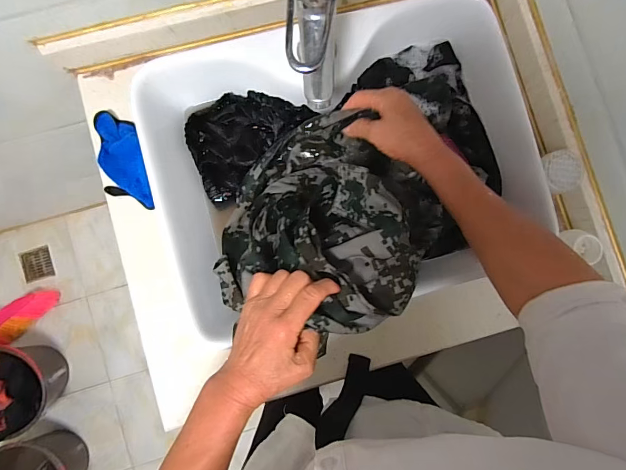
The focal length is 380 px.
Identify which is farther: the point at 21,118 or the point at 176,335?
the point at 21,118

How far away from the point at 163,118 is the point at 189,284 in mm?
212

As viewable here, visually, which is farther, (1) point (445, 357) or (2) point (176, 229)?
(1) point (445, 357)

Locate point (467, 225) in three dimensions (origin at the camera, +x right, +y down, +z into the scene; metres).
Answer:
(0.164, -0.010, 0.395)

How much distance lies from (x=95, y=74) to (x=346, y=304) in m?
0.534

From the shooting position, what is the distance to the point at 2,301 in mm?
1342

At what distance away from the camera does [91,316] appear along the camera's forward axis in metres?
1.340

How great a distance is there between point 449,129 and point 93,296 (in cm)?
130.2

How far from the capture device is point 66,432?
1299mm

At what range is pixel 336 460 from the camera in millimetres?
276

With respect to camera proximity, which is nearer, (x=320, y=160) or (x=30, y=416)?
(x=320, y=160)

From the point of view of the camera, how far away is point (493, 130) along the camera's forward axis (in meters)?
0.512

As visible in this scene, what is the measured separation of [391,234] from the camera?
407mm

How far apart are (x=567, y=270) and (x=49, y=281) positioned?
153.8cm

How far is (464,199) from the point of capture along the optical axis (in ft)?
1.280

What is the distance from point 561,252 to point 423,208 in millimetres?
195

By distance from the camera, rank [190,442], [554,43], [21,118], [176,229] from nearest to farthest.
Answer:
[190,442] < [176,229] < [554,43] < [21,118]

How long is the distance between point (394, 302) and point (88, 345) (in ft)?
4.339

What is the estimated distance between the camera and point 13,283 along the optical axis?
1351 millimetres

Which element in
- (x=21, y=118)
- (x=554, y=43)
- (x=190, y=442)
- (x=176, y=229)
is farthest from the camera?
(x=21, y=118)

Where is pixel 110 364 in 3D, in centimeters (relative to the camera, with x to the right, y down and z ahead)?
(-71.2, 45.9, 136.9)

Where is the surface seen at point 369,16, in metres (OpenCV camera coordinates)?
(0.071, -0.273, 0.473)

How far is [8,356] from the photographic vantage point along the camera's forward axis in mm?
1137
